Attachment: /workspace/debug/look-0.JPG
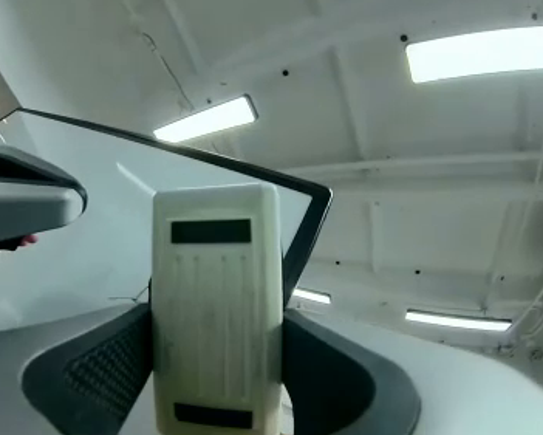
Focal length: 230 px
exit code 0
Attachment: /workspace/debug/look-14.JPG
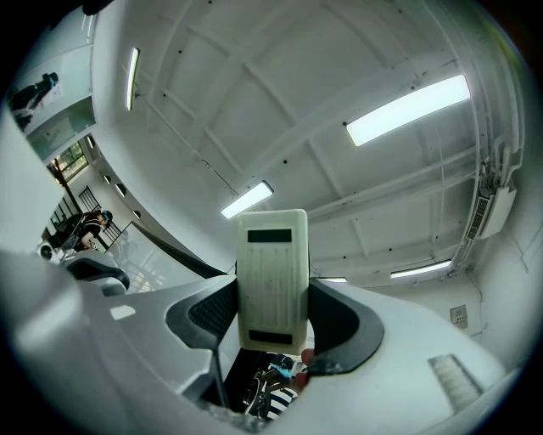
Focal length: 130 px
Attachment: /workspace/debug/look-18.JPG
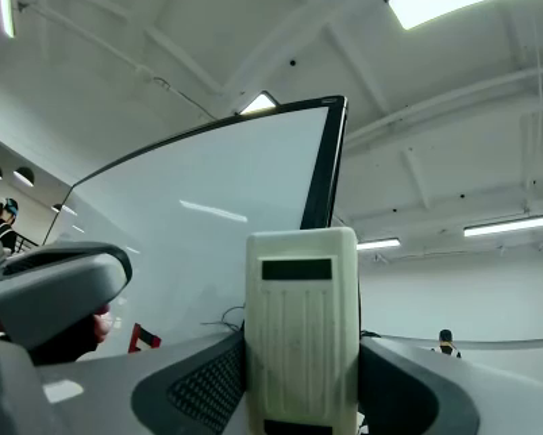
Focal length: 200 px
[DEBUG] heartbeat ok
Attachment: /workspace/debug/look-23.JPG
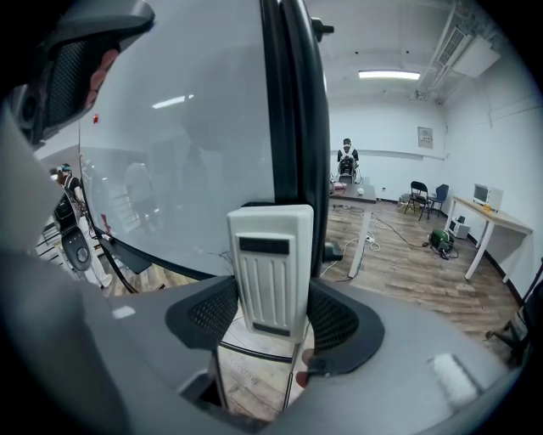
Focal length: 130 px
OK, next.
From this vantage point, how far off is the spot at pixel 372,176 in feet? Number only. 10.2
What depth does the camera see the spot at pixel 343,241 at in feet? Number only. 5.4
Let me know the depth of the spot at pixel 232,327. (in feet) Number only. 2.5
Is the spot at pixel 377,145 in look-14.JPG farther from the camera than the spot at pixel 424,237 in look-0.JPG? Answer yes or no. No
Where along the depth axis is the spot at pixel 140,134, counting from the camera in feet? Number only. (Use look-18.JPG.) 9.9
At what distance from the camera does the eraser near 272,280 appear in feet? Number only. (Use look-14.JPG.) 0.3
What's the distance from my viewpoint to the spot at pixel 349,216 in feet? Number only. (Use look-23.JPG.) 7.7
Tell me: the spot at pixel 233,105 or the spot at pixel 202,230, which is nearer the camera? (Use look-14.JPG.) spot at pixel 233,105
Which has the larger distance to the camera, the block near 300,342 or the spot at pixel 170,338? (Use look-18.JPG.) spot at pixel 170,338
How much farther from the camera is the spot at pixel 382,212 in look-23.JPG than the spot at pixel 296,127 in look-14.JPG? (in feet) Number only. 2.4
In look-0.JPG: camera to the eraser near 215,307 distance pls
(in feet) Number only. 0.3
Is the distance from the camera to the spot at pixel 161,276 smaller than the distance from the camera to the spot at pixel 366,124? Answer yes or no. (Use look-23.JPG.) Yes
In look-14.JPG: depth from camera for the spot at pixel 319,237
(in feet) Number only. 9.0
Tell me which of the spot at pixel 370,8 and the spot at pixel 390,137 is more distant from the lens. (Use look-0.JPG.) spot at pixel 390,137
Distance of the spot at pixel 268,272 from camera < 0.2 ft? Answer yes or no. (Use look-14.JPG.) No
